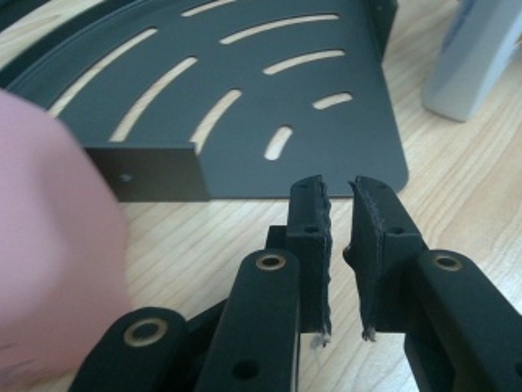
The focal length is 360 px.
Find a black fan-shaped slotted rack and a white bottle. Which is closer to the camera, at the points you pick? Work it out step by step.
Black fan-shaped slotted rack: at (253, 69), depth ≈ 21.8 cm
White bottle: at (488, 30), depth ≈ 16.8 cm
Comparison: 16.8 < 21.8
Answer: white bottle
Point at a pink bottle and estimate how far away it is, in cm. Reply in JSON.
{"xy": [44, 298], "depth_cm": 8.6}
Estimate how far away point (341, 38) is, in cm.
24.0
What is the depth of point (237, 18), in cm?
24.3
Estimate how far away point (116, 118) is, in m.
0.190
